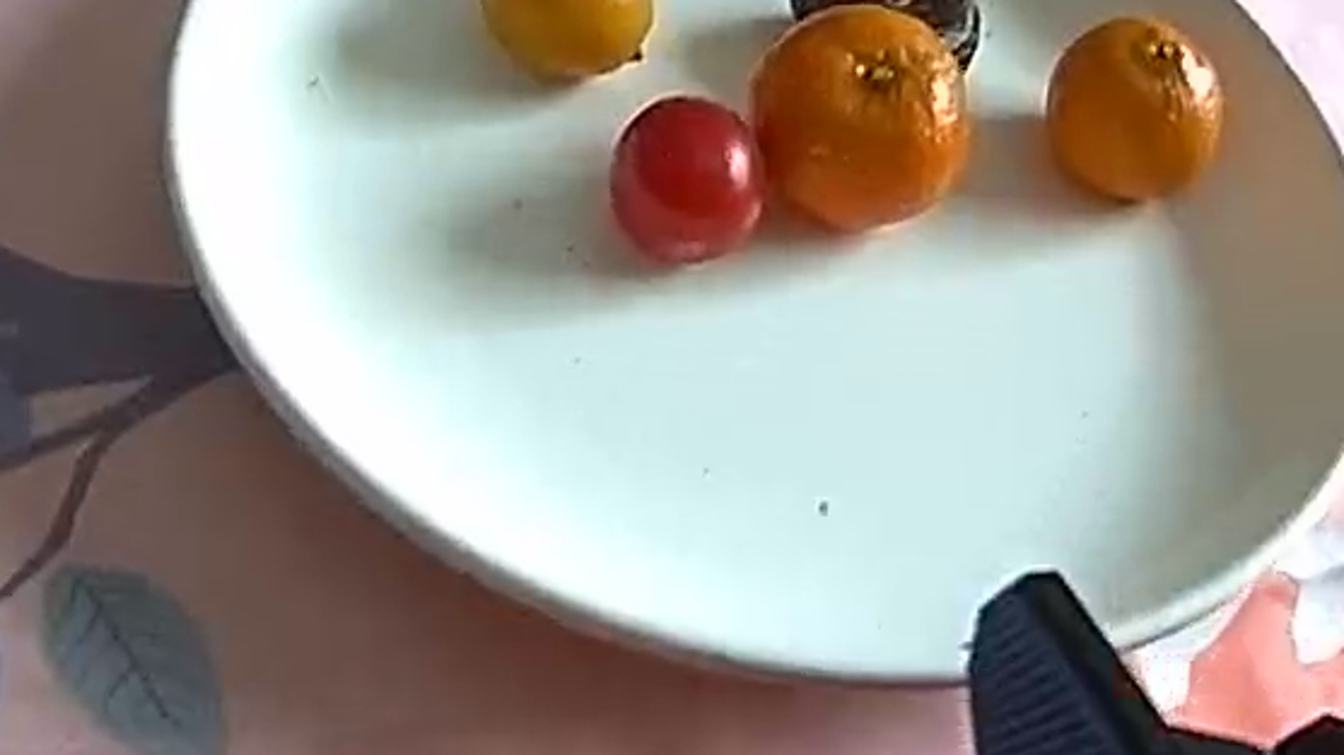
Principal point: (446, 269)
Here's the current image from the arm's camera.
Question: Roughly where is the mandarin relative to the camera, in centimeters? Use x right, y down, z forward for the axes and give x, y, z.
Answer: (8.0, -1.4, 28.6)

